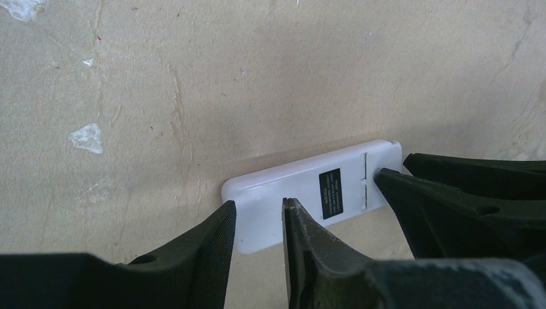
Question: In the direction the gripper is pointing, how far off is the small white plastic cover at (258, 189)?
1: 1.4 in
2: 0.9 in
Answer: 2

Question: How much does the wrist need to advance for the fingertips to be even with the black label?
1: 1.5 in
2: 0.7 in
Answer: 1

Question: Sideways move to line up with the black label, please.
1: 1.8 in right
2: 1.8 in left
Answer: 1

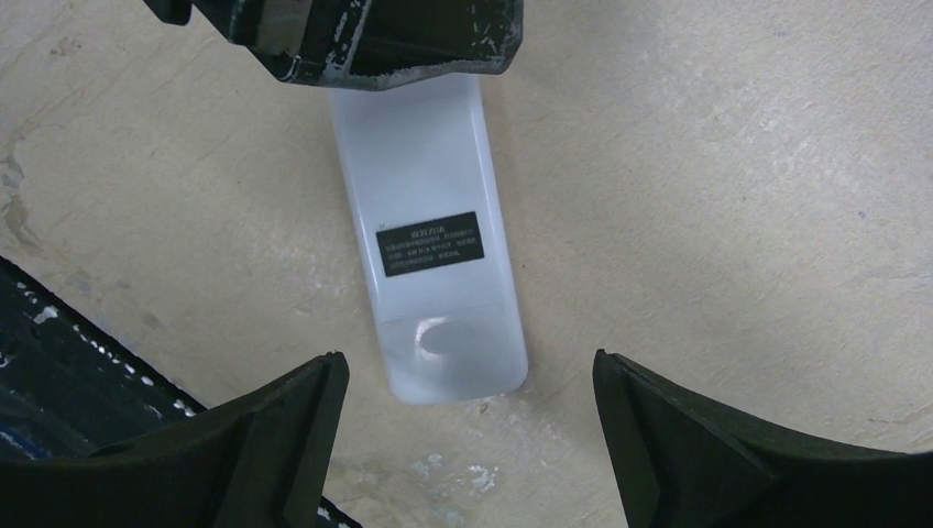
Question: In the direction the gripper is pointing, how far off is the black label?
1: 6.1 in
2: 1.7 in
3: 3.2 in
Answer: 2

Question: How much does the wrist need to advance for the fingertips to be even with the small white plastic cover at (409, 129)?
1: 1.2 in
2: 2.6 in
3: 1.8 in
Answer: 2

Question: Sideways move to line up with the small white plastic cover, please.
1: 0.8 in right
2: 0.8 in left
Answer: 2

